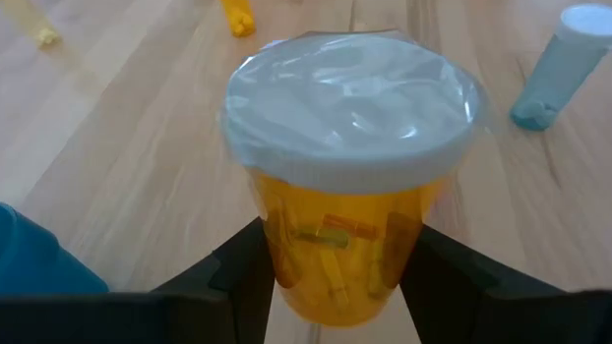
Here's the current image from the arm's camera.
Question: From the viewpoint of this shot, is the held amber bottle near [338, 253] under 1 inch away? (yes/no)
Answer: no

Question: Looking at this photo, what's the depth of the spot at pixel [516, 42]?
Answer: It's roughly 9.1 inches from the lens.

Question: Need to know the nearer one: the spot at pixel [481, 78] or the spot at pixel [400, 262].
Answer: The spot at pixel [400, 262] sits closer.

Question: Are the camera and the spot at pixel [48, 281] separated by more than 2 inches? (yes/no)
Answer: yes

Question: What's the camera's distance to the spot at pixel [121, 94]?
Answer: It's about 9.6 inches away.

